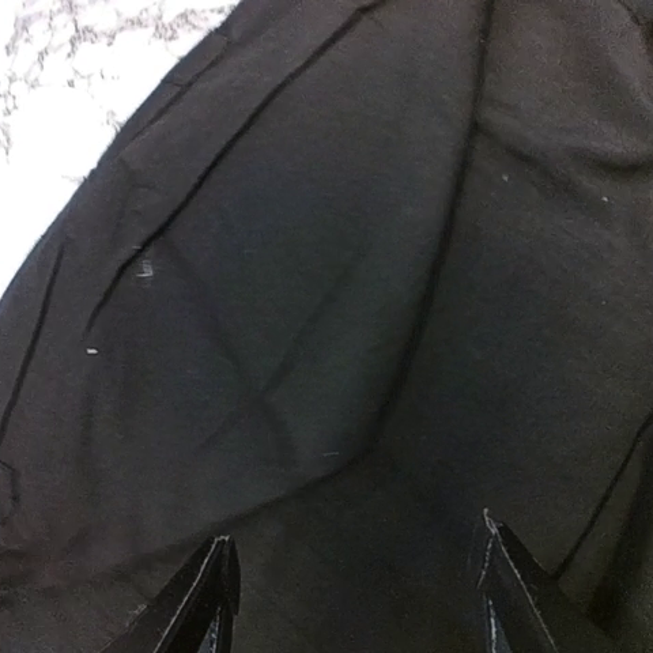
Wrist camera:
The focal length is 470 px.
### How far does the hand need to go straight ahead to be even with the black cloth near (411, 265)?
I'd say 8 centimeters.

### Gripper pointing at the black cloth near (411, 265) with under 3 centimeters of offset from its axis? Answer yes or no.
No

